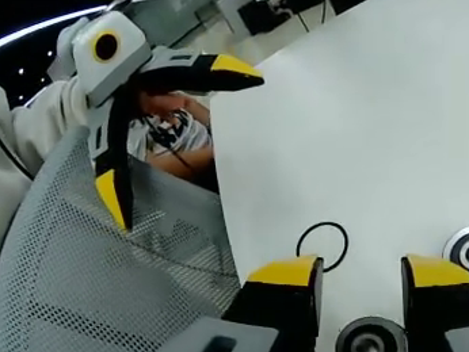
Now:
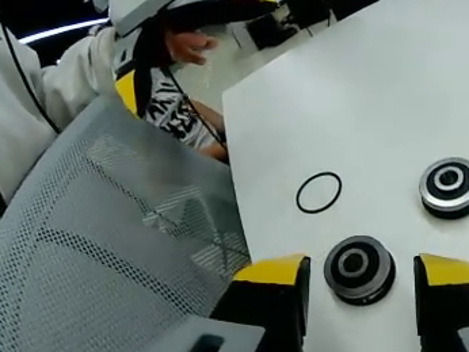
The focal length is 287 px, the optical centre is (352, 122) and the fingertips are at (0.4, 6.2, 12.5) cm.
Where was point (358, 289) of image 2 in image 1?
out of view
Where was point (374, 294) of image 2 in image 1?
out of view
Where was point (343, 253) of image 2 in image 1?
[355, 338]
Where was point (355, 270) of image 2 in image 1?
out of view
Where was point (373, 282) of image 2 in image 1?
out of view
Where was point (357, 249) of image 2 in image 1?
[370, 334]
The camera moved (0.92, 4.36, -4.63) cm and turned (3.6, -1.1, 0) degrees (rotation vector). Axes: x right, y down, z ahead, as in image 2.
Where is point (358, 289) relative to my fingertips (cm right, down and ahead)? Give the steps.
Same point in image 1: out of view, so can't triangulate
Depth by eye ≈ 14.2 cm
Right of the camera ≈ 0.3 cm
Down from the camera ≈ 9.4 cm
Offset = (right, down, depth) − fingertips = (0.3, 9.4, 14.2) − (0.4, 6.2, 12.5) = (-0.1, 3.2, 1.7) cm
Would closing now pinch that exact spot? no
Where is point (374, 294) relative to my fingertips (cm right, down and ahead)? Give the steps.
Same point in image 1: out of view, so can't triangulate
Depth by eye ≈ 14.1 cm
Right of the camera ≈ 1.2 cm
Down from the camera ≈ 9.7 cm
Offset = (right, down, depth) − fingertips = (1.2, 9.7, 14.1) − (0.4, 6.2, 12.5) = (0.8, 3.5, 1.6) cm
Would closing now pinch that exact spot? no
